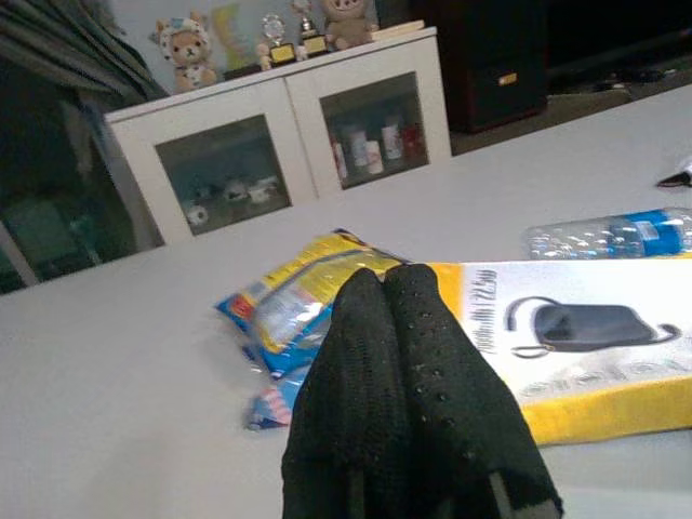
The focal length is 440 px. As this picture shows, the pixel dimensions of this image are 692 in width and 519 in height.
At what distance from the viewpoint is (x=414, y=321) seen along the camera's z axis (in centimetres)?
7.3

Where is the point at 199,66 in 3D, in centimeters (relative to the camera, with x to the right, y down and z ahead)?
(-36.1, -46.4, 105.2)

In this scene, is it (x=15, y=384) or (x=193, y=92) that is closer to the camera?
(x=15, y=384)

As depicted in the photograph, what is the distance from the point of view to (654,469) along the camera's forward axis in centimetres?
18.3

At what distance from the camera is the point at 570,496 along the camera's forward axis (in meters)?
0.181

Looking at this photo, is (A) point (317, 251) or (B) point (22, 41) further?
(B) point (22, 41)

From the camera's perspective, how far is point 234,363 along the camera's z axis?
322 millimetres

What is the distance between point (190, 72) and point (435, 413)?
1166 millimetres

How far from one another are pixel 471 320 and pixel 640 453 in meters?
0.101

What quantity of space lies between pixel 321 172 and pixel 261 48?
377 mm

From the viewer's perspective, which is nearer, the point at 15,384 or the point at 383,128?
the point at 15,384

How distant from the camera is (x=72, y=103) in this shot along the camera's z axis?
1072 millimetres

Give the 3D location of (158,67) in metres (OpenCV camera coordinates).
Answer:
(-0.470, -0.471, 1.071)

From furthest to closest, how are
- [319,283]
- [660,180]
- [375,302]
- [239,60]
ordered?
[239,60] > [660,180] > [319,283] > [375,302]

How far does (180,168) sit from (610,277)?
859 mm

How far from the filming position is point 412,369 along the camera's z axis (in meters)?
0.065

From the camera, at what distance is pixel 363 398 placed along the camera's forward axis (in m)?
0.061

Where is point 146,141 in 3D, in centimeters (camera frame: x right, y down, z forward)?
(-40.3, -23.3, 86.5)

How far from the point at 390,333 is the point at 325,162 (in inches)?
37.31

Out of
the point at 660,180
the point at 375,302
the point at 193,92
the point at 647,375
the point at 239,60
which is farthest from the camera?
the point at 239,60

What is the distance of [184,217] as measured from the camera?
3.099ft

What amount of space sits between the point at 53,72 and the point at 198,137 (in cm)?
43.5

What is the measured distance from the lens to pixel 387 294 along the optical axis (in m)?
0.085
